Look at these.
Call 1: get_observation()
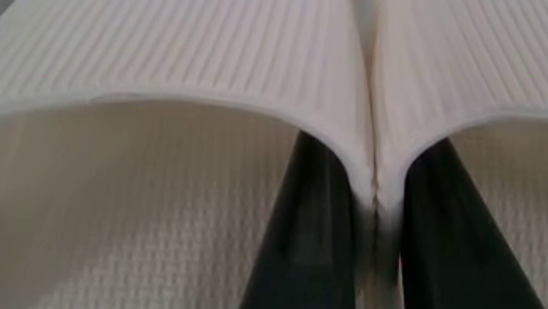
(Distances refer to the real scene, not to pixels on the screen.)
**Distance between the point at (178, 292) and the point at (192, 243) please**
2.0 centimeters

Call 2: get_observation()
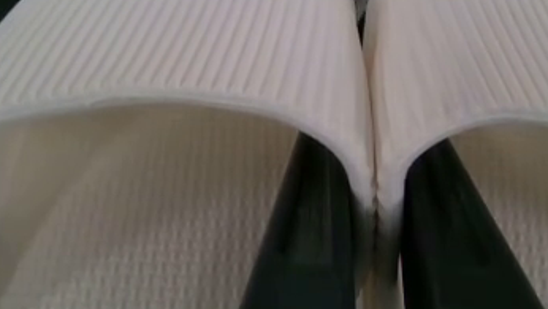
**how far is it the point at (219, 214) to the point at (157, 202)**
2.9 centimeters

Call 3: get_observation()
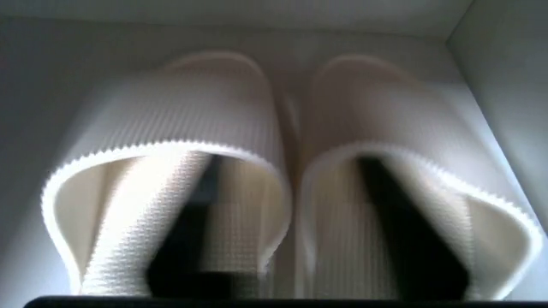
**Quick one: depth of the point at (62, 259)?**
17.6 centimeters

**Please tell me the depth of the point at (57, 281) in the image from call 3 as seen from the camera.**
17.0 centimeters

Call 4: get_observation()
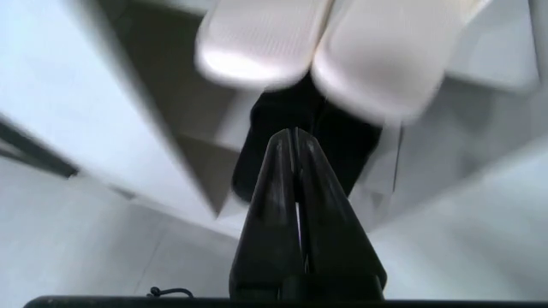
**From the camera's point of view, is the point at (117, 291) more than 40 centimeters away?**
yes

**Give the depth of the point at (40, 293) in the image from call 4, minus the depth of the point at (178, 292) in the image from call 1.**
46.3 centimeters

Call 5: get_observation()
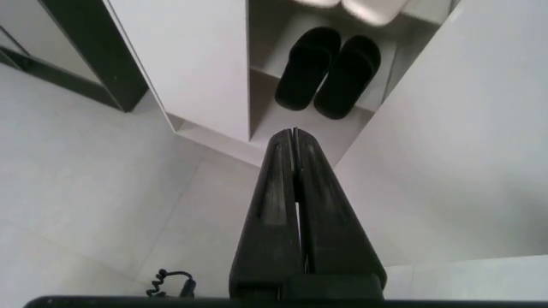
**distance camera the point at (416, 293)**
73.6 centimeters

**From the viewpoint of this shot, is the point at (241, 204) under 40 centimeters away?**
no

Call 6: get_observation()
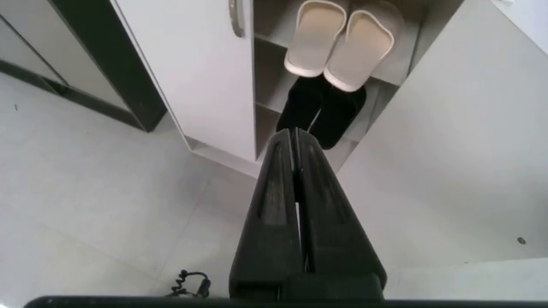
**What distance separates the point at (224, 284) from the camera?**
88.2 centimeters

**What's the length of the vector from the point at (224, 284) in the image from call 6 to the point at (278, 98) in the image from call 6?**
60.0 centimeters

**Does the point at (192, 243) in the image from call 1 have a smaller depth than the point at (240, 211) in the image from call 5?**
yes

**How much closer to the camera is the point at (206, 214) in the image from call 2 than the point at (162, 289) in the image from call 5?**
55.7 centimeters

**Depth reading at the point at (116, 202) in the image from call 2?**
22.4 centimeters

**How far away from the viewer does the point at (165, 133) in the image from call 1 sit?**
23.7 centimeters

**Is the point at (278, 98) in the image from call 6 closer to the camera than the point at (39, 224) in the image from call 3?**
no

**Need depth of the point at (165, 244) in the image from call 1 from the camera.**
22.0 centimeters

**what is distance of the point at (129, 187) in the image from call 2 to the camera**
22.6 centimeters

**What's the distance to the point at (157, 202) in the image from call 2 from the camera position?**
22.4 centimeters

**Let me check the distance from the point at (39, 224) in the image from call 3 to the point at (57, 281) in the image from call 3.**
4.7 centimeters

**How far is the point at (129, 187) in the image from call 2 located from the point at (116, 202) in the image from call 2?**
0.8 centimeters

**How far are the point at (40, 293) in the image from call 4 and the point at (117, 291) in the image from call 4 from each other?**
18.8 centimeters

